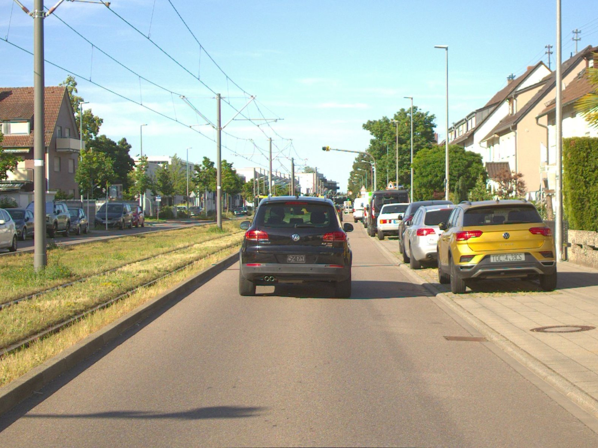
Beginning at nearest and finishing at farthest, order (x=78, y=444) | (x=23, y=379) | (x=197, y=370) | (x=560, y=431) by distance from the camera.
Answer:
(x=78, y=444) < (x=560, y=431) < (x=23, y=379) < (x=197, y=370)

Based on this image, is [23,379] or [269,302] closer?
[23,379]

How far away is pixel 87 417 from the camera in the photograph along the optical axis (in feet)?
29.8

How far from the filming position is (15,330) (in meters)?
14.8

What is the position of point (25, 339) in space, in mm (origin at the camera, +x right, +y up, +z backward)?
(-2988, -1251, -14021)

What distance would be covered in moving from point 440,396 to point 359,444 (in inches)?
87.7

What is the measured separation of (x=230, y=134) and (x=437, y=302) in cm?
4672

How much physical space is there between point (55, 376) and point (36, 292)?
35.9 feet

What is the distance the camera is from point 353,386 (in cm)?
1098

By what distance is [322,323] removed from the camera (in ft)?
54.3

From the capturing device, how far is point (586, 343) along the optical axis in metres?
13.9

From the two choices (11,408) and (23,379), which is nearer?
(11,408)

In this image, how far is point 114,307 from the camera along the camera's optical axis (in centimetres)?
1833

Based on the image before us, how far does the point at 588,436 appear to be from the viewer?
8573mm

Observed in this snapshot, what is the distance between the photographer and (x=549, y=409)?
9.71 m

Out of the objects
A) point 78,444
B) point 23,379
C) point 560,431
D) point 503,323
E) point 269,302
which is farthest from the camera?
point 269,302

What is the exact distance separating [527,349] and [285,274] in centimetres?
691

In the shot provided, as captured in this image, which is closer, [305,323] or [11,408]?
[11,408]

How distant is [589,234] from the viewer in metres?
28.2

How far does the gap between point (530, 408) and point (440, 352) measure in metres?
3.63

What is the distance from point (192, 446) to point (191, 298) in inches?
468

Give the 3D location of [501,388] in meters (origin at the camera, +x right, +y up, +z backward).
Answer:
(1.72, -1.39, -10.87)

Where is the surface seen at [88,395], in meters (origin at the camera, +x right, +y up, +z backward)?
(-1.65, -1.34, -10.05)
